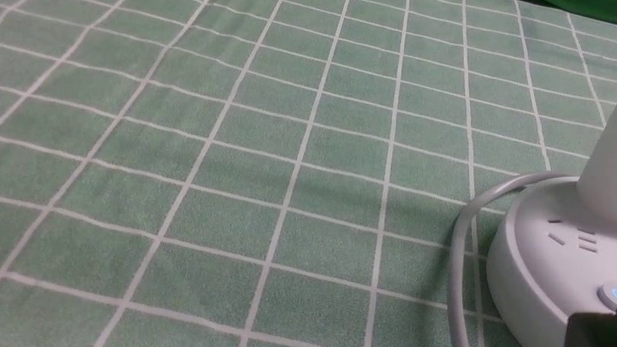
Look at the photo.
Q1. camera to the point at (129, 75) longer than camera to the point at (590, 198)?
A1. yes

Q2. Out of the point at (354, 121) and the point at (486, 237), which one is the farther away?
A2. the point at (354, 121)

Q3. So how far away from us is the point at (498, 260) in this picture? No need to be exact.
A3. around 31 centimeters

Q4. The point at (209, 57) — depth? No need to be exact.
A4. around 44 centimeters

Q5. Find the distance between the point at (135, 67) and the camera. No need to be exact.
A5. around 42 centimeters

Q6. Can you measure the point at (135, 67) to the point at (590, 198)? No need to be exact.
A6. around 27 centimeters

